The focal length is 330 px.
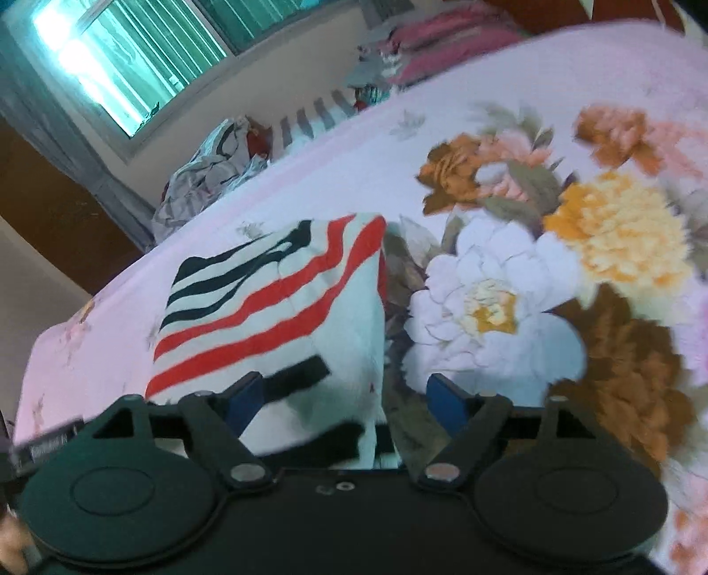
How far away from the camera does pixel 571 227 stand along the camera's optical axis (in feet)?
0.599

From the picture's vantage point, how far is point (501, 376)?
16.5 centimetres

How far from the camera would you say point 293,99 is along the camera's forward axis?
4.855 feet

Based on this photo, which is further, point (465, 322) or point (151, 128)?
point (151, 128)

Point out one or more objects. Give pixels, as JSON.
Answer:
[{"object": "window", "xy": [133, 58]}]

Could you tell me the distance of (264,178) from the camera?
1.456ft

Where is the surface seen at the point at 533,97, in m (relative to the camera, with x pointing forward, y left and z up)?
(0.263, -0.200, 0.221)

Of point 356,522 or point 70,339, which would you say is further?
point 70,339

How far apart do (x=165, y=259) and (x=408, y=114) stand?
0.424 meters

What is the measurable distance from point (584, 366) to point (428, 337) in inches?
3.89

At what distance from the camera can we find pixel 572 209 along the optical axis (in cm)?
18.7

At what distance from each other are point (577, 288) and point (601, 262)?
0.027 meters

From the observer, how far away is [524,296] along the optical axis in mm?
181

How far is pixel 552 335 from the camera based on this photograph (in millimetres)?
160

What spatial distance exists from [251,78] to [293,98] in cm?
25.7

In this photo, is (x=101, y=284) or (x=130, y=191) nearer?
(x=130, y=191)

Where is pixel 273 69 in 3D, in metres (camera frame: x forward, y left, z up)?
(1.352, 0.383, 1.193)

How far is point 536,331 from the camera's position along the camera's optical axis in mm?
166
